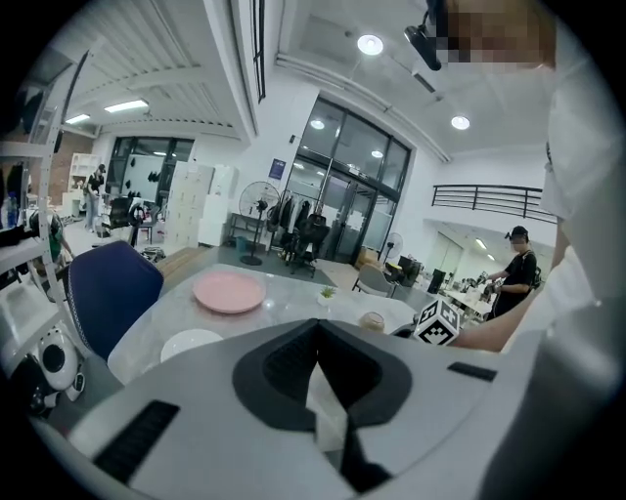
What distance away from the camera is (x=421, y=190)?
419.4 cm

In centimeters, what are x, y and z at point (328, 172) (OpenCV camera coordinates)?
(32.9, -204.0, 364.0)

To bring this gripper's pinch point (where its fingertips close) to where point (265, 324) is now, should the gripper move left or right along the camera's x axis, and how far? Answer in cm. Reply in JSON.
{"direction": "left", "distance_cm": 15.9}

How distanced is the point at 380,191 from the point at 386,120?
229.8cm

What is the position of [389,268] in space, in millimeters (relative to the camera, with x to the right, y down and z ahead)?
(2073, 536, 3860)

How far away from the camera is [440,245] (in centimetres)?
499.4

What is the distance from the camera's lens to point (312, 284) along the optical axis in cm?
76.5

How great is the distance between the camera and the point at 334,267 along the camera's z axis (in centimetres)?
378.9

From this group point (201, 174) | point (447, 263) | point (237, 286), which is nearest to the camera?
point (237, 286)

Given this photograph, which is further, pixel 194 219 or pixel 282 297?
pixel 194 219

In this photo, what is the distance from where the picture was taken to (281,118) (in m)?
2.805

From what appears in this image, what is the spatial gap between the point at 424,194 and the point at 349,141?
3.089 meters

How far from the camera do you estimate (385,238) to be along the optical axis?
456.1 cm

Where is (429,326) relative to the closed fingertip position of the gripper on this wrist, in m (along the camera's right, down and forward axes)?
(0.208, 0.094, 0.109)

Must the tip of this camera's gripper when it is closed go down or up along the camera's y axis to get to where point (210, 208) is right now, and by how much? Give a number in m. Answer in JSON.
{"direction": "up", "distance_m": 0.861}

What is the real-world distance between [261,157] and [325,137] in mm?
1847

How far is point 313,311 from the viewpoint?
0.548m

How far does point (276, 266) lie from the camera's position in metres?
2.734

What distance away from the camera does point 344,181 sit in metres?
3.881

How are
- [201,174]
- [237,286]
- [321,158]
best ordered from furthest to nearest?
[321,158] → [201,174] → [237,286]

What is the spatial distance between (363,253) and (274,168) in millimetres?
3241

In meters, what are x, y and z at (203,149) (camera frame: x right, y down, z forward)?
(-2.564, -2.284, 2.515)

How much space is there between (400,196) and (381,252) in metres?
1.959

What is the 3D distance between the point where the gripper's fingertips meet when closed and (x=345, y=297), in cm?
66.8

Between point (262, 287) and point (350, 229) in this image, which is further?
point (350, 229)

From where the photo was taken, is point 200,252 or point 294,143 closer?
point 200,252

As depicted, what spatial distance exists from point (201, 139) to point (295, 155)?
234.9 centimetres
